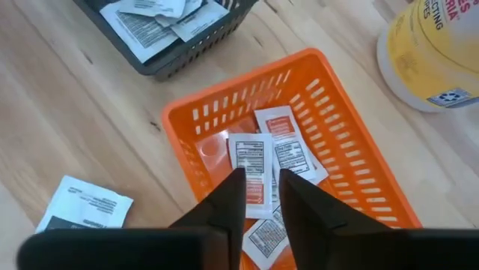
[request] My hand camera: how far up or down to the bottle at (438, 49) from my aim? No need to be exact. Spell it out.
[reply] Up by two inches
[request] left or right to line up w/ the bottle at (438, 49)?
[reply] Right
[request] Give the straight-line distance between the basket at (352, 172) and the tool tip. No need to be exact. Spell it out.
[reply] Four inches
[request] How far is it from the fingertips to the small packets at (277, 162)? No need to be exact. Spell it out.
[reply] Three inches
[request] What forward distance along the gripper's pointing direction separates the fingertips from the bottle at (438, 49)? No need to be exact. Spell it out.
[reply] Four inches
